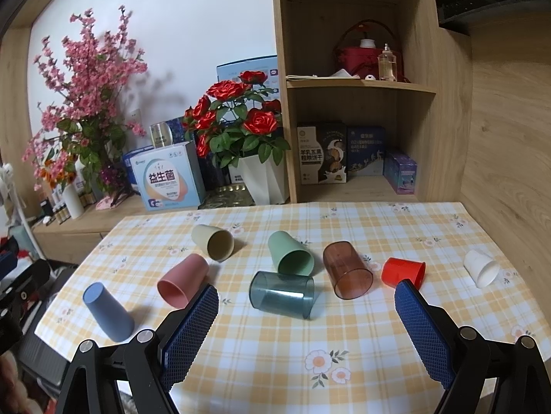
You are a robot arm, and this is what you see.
If the red cup located at <397, 270> were picked up and set down at the white cup located at <482, 269>, it would have traveled across the image to the right.
Left/right direction to push the white cup located at <482, 269> to the brown cup located at <350, 276>: left.
Carrying the pink cup located at <180, 283> to the red cup located at <397, 270> means a horizontal move to the right in the frame.
To be horizontally centred in the photo, the blue cup located at <110, 314> would need to move right.
